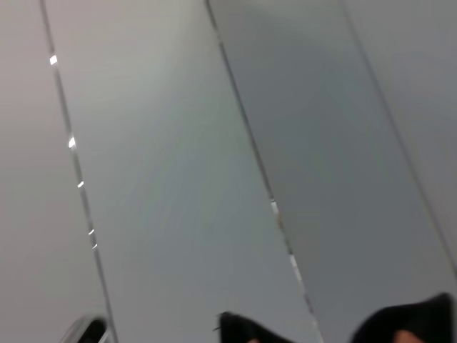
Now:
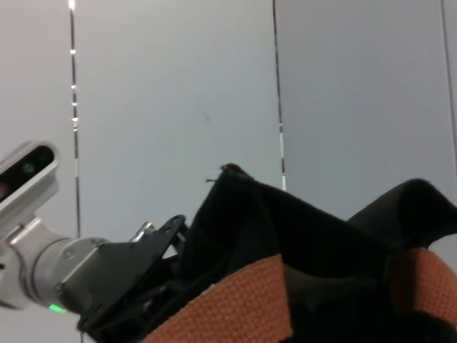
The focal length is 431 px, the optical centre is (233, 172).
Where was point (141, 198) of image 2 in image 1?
[170, 322]
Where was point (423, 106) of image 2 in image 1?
[385, 175]
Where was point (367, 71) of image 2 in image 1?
[331, 156]
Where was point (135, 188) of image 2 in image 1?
[163, 314]
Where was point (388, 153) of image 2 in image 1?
[372, 220]
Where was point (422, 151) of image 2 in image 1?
[398, 211]
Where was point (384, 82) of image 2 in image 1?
[348, 163]
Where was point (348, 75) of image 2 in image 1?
[317, 163]
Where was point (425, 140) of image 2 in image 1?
[397, 202]
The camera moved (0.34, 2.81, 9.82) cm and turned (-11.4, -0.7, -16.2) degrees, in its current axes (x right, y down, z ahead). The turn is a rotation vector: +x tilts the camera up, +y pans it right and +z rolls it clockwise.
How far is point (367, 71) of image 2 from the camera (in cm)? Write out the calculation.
Match in image 1: (331, 156)
Lens distortion: small
Without the rotation = (331, 156) rotated by (11.4, 0.7, 16.2) degrees = (351, 99)
Parallax in y = 99 - 71 = 28 px
Pixels from centre = 99 - 172 = -73 px
Depth = (focal length * move down - pixels from centre * move ahead) / parallax = (431 * 2.81 - (-73) * 9.82) / 28 = (1211.11 - (-716.86)) / 28 = 1927.97 / 28 = 68.9 cm
